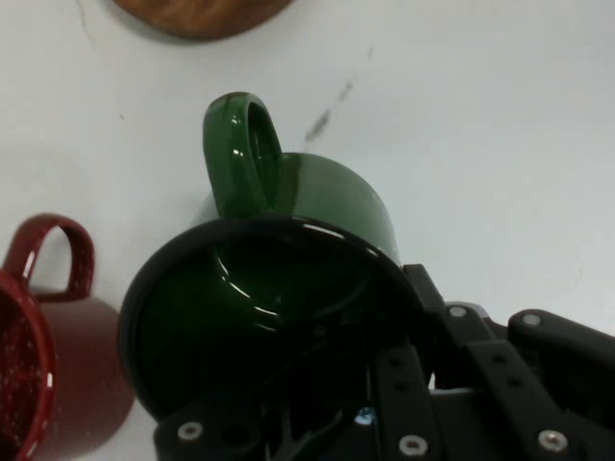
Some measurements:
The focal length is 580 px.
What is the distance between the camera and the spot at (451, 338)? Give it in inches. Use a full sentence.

Looking through the camera, the spot at (451, 338) is about 5.4 inches away.

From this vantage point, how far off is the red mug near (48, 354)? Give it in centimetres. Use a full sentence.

The red mug near (48, 354) appears at a camera distance of 21.7 centimetres.

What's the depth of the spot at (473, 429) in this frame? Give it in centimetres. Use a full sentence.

From the lens, the spot at (473, 429) is about 10.5 centimetres away.

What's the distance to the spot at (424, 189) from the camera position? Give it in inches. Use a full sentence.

The camera sees the spot at (424, 189) at a depth of 11.6 inches.

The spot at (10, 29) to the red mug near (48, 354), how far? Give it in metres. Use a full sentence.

The segment joining the spot at (10, 29) and the red mug near (48, 354) has a length of 0.226 metres.

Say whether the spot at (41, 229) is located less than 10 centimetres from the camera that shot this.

No

